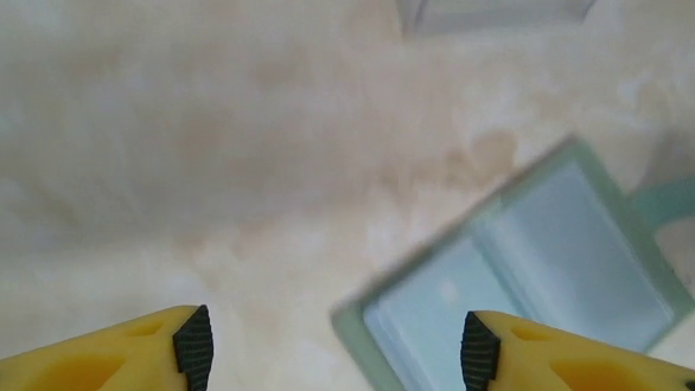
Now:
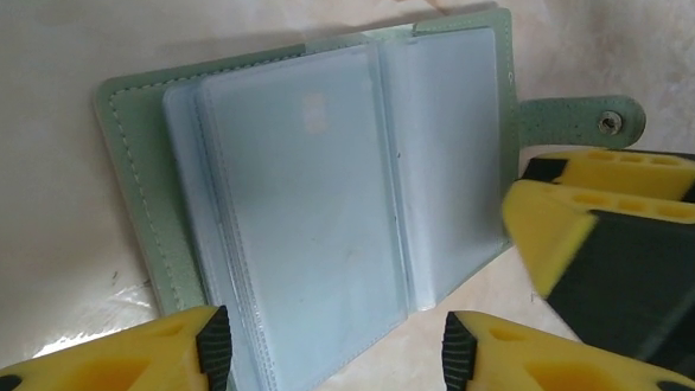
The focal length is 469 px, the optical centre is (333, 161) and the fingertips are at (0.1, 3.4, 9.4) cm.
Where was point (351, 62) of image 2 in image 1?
[462, 247]
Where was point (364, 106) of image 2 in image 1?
[477, 271]
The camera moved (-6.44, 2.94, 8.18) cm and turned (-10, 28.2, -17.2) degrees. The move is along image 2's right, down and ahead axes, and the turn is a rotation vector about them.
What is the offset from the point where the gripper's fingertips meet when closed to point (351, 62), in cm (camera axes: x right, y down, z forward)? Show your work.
Match in image 1: (462, 247)
Lens distortion: small
Corrected for the turn = (462, 247) rotated by (10, -28.2, 17.2) degrees = (210, 162)
Parallax in x = 210 - 351 = -141 px
Pixels from centre = 210 - 333 = -123 px
Depth = (focal length * move right - pixels from centre * move ahead) / parallax = (469 * (-6.44) - (-123) * 8.18) / (-141) = (-3020.36 - (-1006.14)) / (-141) = -2014.22 / (-141) = 14.3 cm
Right of the camera = (x - centre x) * depth / focal length = (351 - 333) * 14.3 / 469 = 0.5 cm
Down from the camera = (y - centre y) * depth / focal length = (62 - 161) * 14.3 / 469 = -3.0 cm
From the fingertips = (right, down, depth) - fingertips = (0.5, -3.0, 14.3) - (0.1, 3.4, 9.4) = (0.4, -6.4, 4.9) cm
Between the fingers? no
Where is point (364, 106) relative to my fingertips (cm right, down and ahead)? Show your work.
Match in image 1: (477, 271)
Lens distortion: small
Corrected for the turn = (477, 271) rotated by (10, -28.2, 17.2) degrees = (217, 188)
Parallax in x = 217 - 364 = -147 px
Pixels from centre = 217 - 333 = -116 px
Depth = (focal length * move right - pixels from centre * move ahead) / parallax = (469 * (-6.44) - (-116) * 8.18) / (-147) = (-3020.36 - (-948.88)) / (-147) = -2071.48 / (-147) = 14.1 cm
Right of the camera = (x - centre x) * depth / focal length = (364 - 333) * 14.1 / 469 = 0.9 cm
Down from the camera = (y - centre y) * depth / focal length = (106 - 161) * 14.1 / 469 = -1.7 cm
From the fingertips = (right, down, depth) - fingertips = (0.9, -1.7, 14.1) - (0.1, 3.4, 9.4) = (0.8, -5.1, 4.7) cm
Between the fingers? no
